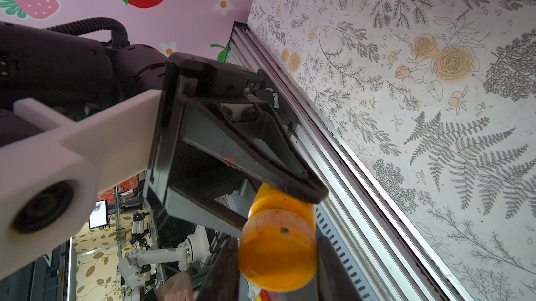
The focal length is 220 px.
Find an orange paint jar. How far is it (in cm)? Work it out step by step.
Pixel: (278, 241)
Opposite edges: (243, 228), (316, 255)
Apparent span = √((316 - 243)² + (255 - 228)²) = 78 px
Real span ≈ 3.0 cm
Distance = focal length · real span / apparent span = 220 · 3.0 / 78 = 8.5 cm
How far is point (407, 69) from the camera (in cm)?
30.4
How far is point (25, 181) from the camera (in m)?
0.07
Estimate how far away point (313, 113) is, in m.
0.46
